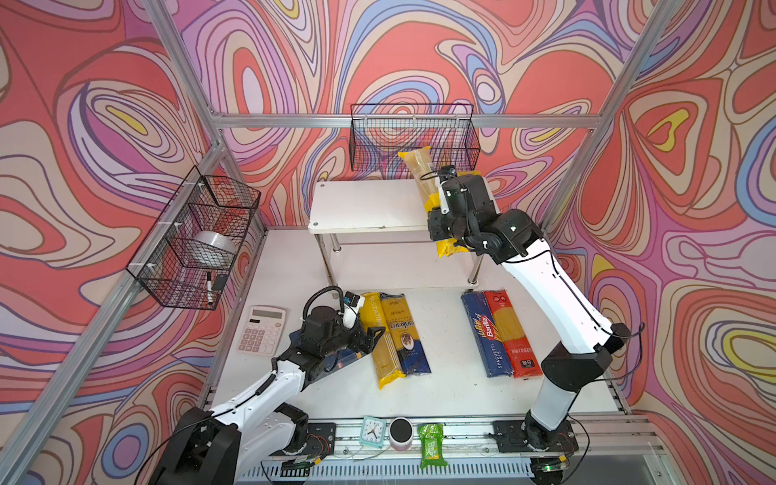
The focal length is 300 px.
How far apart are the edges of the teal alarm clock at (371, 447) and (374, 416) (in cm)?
6.6
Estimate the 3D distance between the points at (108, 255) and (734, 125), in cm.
126.0
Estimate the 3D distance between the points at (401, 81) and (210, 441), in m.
0.95
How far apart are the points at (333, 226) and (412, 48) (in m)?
0.53
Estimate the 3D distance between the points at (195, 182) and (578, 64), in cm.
110.8
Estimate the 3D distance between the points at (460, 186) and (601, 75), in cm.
72.5
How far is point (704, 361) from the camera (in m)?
0.63
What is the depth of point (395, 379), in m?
0.84
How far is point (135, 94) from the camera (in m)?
0.66
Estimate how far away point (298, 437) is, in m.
0.65
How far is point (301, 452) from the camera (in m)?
0.72
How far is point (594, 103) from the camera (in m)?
0.90
